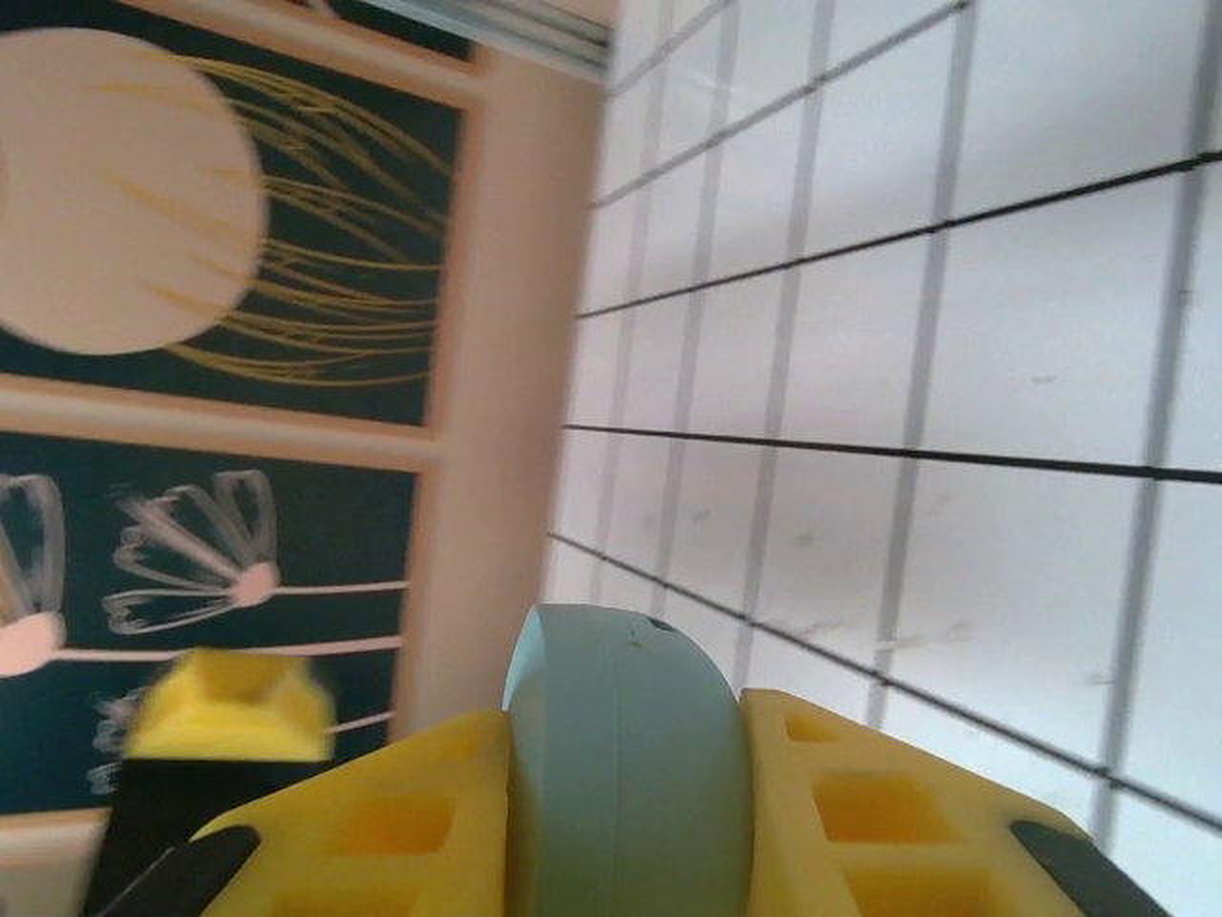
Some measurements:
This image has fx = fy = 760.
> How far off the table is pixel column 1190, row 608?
Approximately 0.0cm
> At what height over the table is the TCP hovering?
Approximately 21.6cm
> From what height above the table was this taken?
Approximately 26.1cm
